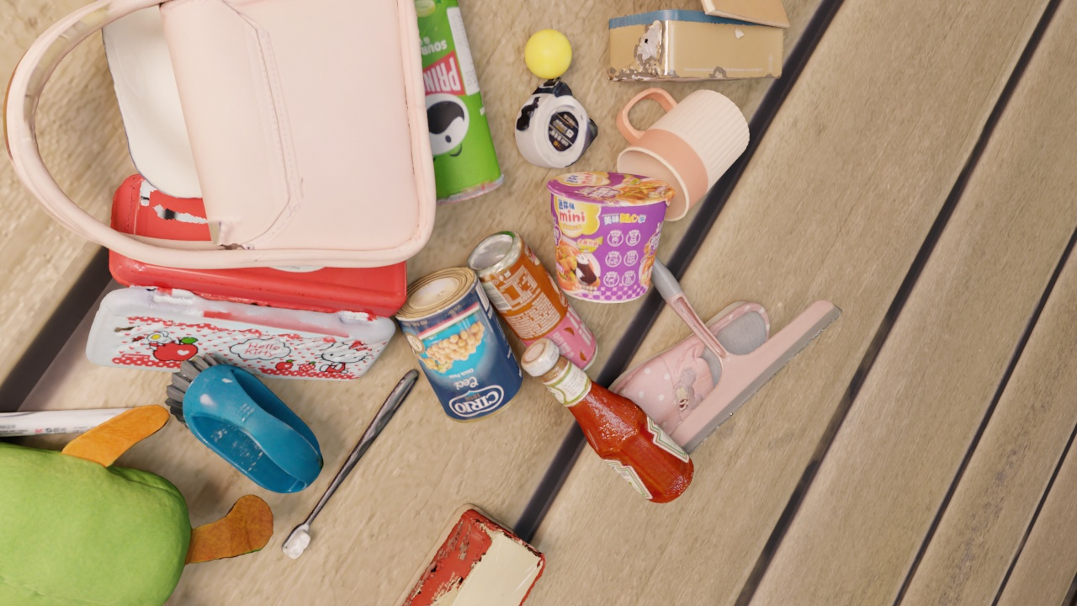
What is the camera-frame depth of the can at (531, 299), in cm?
69.1
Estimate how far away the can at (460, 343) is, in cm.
64.1
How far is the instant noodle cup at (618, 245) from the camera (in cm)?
69.5
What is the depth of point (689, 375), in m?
0.817
